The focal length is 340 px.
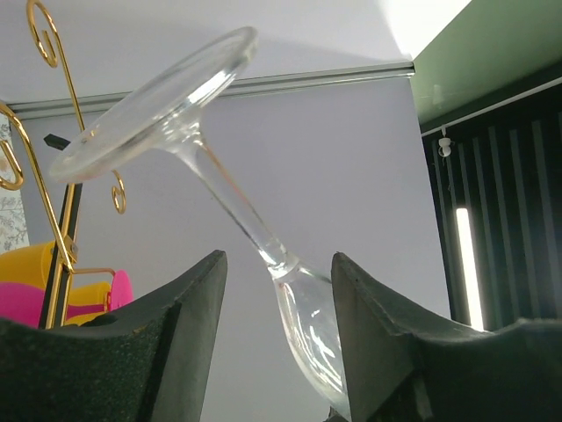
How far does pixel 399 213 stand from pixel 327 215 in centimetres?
19.0

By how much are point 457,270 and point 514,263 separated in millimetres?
553

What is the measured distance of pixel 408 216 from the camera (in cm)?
87.7

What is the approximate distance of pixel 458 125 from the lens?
224.7 centimetres

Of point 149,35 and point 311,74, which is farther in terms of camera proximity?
point 311,74

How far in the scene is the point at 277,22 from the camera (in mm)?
583

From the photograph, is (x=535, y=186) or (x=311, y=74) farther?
(x=535, y=186)

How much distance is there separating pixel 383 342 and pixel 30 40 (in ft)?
2.206

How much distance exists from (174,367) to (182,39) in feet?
2.047

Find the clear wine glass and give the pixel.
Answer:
(204, 171)

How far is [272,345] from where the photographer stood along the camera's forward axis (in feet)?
2.712

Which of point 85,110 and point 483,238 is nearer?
point 85,110

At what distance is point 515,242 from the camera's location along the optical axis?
2107 millimetres

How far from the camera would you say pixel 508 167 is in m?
2.045

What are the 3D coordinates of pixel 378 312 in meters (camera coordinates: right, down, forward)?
(0.023, 0.023, 0.082)

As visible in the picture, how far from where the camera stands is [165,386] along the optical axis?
0.075 m

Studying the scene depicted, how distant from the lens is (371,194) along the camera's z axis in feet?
2.837

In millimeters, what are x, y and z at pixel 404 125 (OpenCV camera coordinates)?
(314, -234, 881)
